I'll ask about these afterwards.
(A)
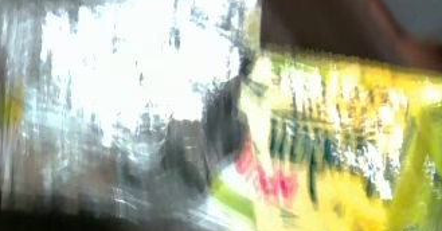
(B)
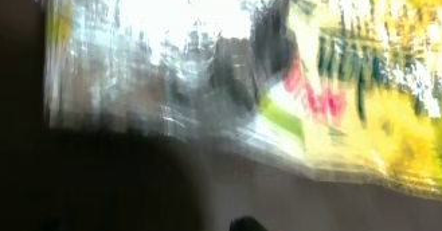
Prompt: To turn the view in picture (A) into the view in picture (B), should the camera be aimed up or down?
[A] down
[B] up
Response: [A] down

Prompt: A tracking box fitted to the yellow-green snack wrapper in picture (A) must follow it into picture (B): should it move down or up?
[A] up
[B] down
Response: [A] up

